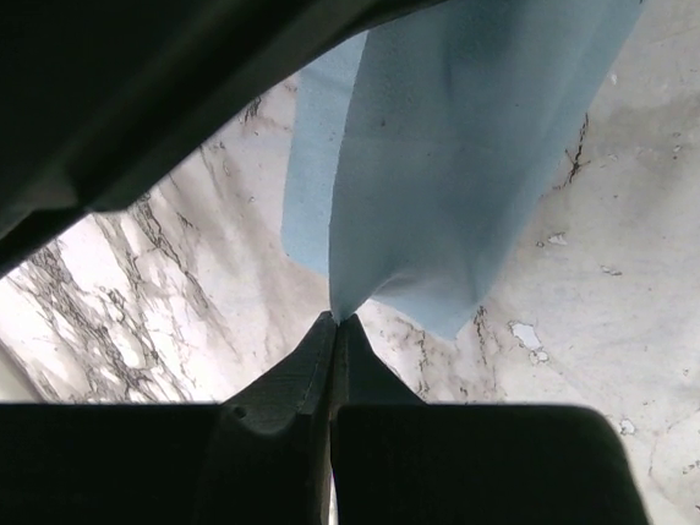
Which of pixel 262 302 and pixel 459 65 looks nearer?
pixel 459 65

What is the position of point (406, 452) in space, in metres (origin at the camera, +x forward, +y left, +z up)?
(0.031, -0.004, -0.012)

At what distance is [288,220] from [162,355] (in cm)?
14.3

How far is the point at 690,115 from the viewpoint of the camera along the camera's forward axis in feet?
0.350

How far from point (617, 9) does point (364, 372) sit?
0.093m

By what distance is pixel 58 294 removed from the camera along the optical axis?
0.886 ft

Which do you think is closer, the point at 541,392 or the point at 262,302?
the point at 541,392

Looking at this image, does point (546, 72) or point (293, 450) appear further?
point (546, 72)

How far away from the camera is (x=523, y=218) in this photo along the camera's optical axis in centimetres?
13.7

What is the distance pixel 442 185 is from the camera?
0.138 metres

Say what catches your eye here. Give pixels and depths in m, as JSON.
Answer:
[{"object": "light-blue cloth", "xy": [455, 143], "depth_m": 0.129}]

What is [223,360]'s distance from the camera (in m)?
0.247

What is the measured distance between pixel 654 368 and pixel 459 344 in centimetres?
6.4

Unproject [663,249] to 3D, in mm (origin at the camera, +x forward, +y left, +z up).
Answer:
(128, -86, 4)

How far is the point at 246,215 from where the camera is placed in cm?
17.9

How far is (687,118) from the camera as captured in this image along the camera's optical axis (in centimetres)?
10.7

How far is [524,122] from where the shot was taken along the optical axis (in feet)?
0.389

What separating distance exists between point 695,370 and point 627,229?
0.188ft
